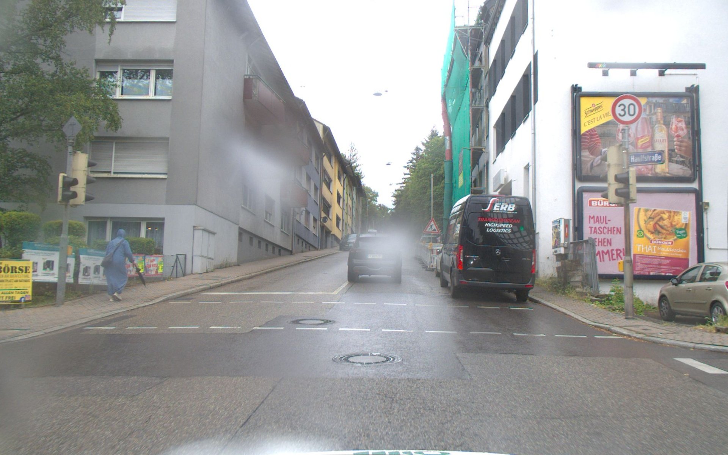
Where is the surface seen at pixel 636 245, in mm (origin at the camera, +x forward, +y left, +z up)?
(19673, -8579, -667)

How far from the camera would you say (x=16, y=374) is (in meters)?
6.71

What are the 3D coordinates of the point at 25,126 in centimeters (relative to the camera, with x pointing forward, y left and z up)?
(1838, 1035, 280)

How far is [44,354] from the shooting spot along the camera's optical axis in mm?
7880

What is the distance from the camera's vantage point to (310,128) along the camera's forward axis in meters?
50.3

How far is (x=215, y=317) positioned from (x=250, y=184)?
19949mm

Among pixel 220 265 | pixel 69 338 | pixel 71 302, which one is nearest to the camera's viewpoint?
pixel 69 338

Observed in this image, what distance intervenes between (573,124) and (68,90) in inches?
650

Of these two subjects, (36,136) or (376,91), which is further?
(376,91)

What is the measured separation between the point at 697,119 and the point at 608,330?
12939mm

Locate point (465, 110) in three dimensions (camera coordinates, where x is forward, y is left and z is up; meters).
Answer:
(34.15, -5.33, 6.05)

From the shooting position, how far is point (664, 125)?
66.0 ft

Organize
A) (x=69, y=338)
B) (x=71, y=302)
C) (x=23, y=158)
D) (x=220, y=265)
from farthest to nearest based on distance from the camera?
(x=220, y=265), (x=23, y=158), (x=71, y=302), (x=69, y=338)

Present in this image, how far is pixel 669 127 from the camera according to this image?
792 inches

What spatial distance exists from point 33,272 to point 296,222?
30255mm

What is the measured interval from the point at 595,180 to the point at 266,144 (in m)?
15.3

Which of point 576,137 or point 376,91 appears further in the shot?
point 376,91

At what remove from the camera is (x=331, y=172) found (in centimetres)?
6678

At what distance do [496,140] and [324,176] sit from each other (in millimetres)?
34087

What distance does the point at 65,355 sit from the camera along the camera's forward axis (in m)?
7.73

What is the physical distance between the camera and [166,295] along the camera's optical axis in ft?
48.8

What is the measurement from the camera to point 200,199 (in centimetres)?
2218

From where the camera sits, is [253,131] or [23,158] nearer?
[23,158]
